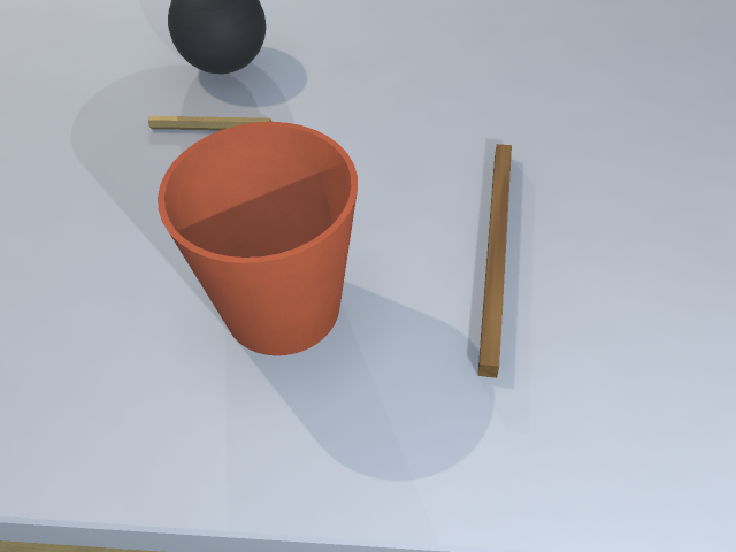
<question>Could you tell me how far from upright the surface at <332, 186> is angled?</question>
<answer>9 degrees</answer>
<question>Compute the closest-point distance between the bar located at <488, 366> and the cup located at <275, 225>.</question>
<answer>7 centimeters</answer>
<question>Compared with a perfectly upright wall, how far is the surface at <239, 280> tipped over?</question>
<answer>8 degrees</answer>
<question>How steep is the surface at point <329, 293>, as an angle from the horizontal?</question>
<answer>81 degrees</answer>
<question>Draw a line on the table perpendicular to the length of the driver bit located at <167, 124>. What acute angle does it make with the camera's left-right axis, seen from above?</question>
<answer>84 degrees</answer>
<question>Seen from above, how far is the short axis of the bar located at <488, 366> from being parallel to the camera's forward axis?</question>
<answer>81 degrees</answer>
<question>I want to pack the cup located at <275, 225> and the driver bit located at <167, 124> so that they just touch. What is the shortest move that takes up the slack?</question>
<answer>11 centimeters</answer>
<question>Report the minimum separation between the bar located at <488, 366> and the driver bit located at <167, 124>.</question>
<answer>15 centimeters</answer>
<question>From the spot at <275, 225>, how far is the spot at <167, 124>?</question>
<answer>15 centimeters</answer>
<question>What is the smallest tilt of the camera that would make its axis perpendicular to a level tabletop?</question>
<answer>39 degrees</answer>
